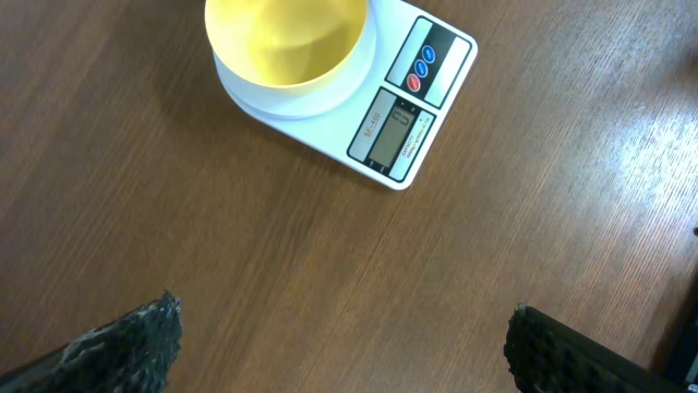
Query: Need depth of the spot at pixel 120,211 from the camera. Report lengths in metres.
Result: It's roughly 0.339 m from the lens.
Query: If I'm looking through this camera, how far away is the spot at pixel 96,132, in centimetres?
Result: About 34.8 cm.
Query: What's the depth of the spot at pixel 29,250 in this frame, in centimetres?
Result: It's 34.2 cm away.
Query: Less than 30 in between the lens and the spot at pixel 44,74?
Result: Yes.
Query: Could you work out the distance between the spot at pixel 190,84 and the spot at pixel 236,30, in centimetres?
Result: 9.1 cm or so.
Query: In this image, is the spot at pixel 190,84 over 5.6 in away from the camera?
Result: Yes.
